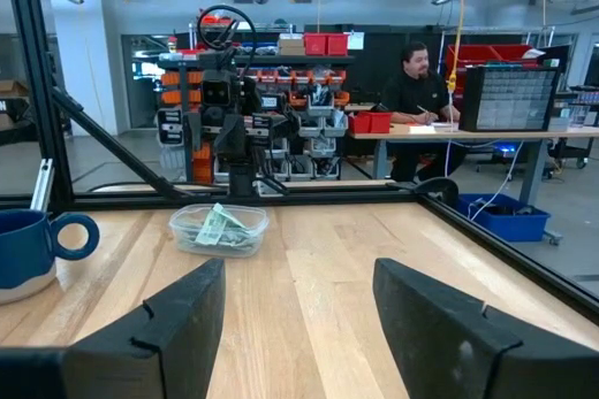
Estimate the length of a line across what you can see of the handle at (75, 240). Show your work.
Real size ≈ 6.2 cm
Edge pixels: (71, 214), (79, 259)
Apparent size = sqrt((79 - 71)^2 + (259 - 214)^2) = 46 px
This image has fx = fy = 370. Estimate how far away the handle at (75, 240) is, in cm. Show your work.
Distance = focal length * real size / apparent size = 370 * 6.2 / 46 = 49.9 cm
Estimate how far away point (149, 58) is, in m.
5.039
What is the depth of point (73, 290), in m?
0.458
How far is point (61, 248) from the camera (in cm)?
48.7
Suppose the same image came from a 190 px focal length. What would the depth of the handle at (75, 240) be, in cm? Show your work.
Distance = focal length * real size / apparent size = 190 * 6.2 / 46 = 25.6 cm
